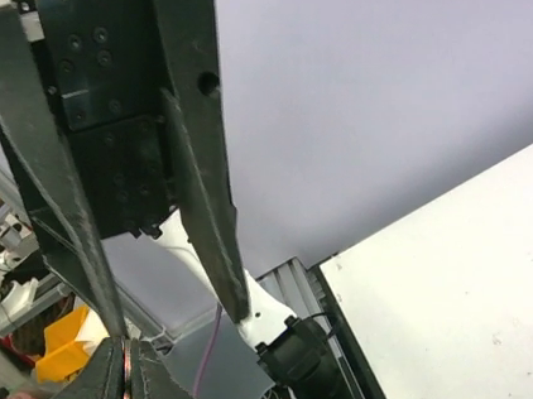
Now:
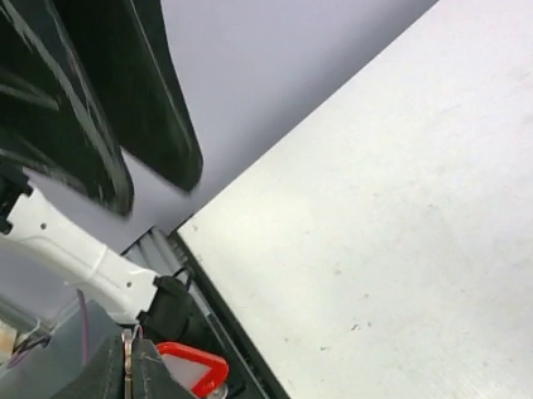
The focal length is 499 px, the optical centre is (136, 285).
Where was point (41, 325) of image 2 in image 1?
[165, 332]
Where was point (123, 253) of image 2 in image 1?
[258, 278]
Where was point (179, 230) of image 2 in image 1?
[322, 266]
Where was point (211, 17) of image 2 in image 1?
[397, 56]
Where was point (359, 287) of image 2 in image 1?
[521, 362]
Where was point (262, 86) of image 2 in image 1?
[439, 131]
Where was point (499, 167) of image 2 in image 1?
out of view
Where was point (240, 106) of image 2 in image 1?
[411, 149]
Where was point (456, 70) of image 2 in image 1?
out of view
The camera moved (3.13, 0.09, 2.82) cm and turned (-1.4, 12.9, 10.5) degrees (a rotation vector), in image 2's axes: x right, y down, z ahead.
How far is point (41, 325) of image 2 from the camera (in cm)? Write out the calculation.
In image 1: (165, 332)
Lens distortion: small
Corrected for the turn = (165, 332) rotated by (1.4, -12.9, -10.5) degrees = (60, 324)
Parallax in x = 60 - 41 = 19 px
Pixels from centre = 60 - 136 = -76 px
Depth = (focal length × move right - pixels from centre × move ahead) / parallax = (499 × 3.13 - (-76) × 2.82) / 19 = (1561.87 - (-214.32)) / 19 = 1776.19 / 19 = 93.5 cm
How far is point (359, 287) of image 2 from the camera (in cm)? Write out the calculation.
In image 1: (521, 362)
Lens distortion: too large to triangulate
Depth ≈ 59.6 cm
